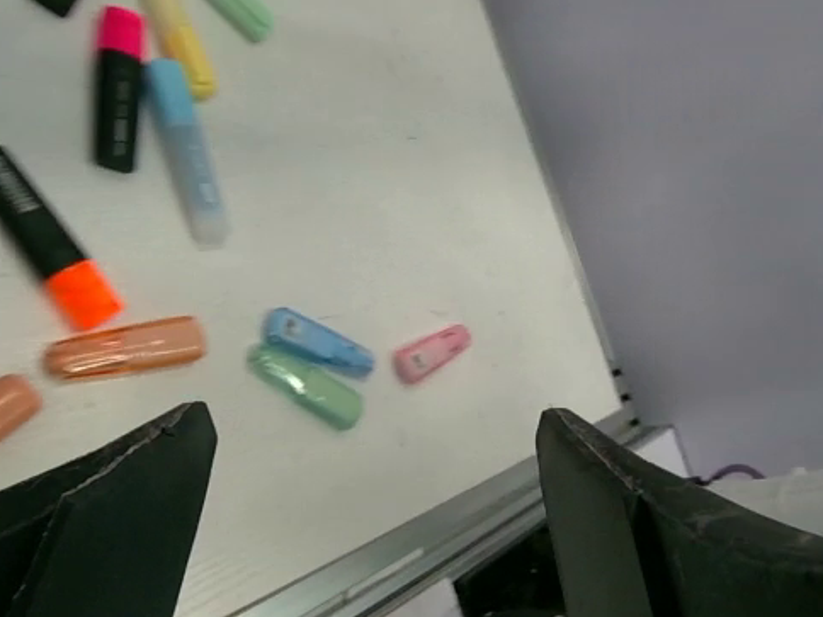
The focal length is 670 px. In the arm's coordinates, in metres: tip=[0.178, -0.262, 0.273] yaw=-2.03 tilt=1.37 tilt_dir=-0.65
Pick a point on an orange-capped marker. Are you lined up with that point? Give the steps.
Orange-capped marker: at (75, 284)
Where the gripper would land if it went straight down: (36, 531)
Error right in the picture ~ -0.012 m (measured parallel to the ground, though from here the point appears right of the landing spot)
Error up in the picture ~ 0.123 m
Picture right, in the arm's axes = (cos(yaw), sin(yaw)) = (cos(-2.03), sin(-2.03)) = (-0.443, -0.896)
Picture up, in the arm's axes = (-sin(yaw), cos(yaw)) = (0.896, -0.443)
Move = error right * picture right + error up * picture up = -0.012 * (-0.443, -0.896) + 0.123 * (0.896, -0.443) = (0.116, -0.044) m
Goal = tip + move = (0.178, -0.262) + (0.116, -0.044) = (0.294, -0.306) m
Distance to move = sqrt(0.116**2 + (-0.044)**2) = 0.124 m
Lined up (within 0.02 m)? 0.124 >= 0.02, so no
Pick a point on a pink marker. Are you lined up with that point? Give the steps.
Pink marker: at (431, 352)
Where the gripper would land if it went straight down: (36, 531)
Error right in the picture ~ 0.245 m
Error up in the picture ~ 0.156 m
Picture right, in the arm's axes = (cos(yaw), sin(yaw)) = (cos(-2.03), sin(-2.03)) = (-0.443, -0.896)
Picture up, in the arm's axes = (-sin(yaw), cos(yaw)) = (0.896, -0.443)
Move = error right * picture right + error up * picture up = 0.245 * (-0.443, -0.896) + 0.156 * (0.896, -0.443) = (0.031, -0.289) m
Goal = tip + move = (0.178, -0.262) + (0.031, -0.289) = (0.209, -0.551) m
Distance to move = sqrt(0.031**2 + (-0.289)**2) = 0.291 m
Lined up (within 0.02 m)? 0.291 >= 0.02, so no
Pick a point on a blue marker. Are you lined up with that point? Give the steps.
Blue marker: at (174, 106)
Where the gripper would land if it went straight down: (36, 531)
Error right in the picture ~ 0.020 m
Error up in the picture ~ 0.259 m
Picture right, in the arm's axes = (cos(yaw), sin(yaw)) = (cos(-2.03), sin(-2.03)) = (-0.443, -0.896)
Picture up, in the arm's axes = (-sin(yaw), cos(yaw)) = (0.896, -0.443)
Move = error right * picture right + error up * picture up = 0.020 * (-0.443, -0.896) + 0.259 * (0.896, -0.443) = (0.223, -0.133) m
Goal = tip + move = (0.178, -0.262) + (0.223, -0.133) = (0.401, -0.395) m
Distance to move = sqrt(0.223**2 + (-0.133)**2) = 0.260 m
Lined up (within 0.02 m)? 0.260 >= 0.02, so no
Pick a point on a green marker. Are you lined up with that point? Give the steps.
Green marker: at (317, 391)
Where the gripper would land if it went straight down: (36, 531)
Error right in the picture ~ 0.146 m
Error up in the picture ~ 0.101 m
Picture right, in the arm's axes = (cos(yaw), sin(yaw)) = (cos(-2.03), sin(-2.03)) = (-0.443, -0.896)
Picture up, in the arm's axes = (-sin(yaw), cos(yaw)) = (0.896, -0.443)
Move = error right * picture right + error up * picture up = 0.146 * (-0.443, -0.896) + 0.101 * (0.896, -0.443) = (0.026, -0.176) m
Goal = tip + move = (0.178, -0.262) + (0.026, -0.176) = (0.204, -0.438) m
Distance to move = sqrt(0.026**2 + (-0.176)**2) = 0.178 m
Lined up (within 0.02 m)? 0.178 >= 0.02, so no
